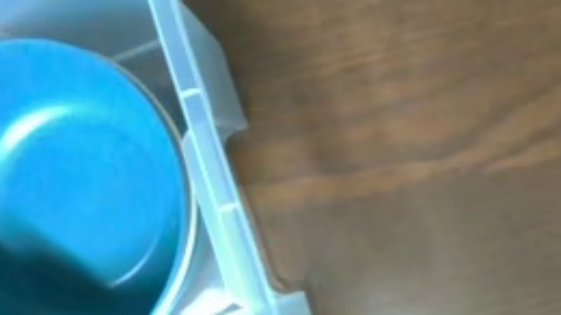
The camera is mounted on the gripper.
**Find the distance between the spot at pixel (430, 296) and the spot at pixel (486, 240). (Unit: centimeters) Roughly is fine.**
5 cm

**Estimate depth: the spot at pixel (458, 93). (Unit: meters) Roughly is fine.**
0.40 m

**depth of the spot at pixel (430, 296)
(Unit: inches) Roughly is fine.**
16 in

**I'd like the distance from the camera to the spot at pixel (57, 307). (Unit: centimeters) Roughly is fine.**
41 cm

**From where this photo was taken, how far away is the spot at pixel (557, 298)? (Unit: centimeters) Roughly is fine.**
38 cm

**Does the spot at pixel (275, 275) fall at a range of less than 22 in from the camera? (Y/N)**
Y

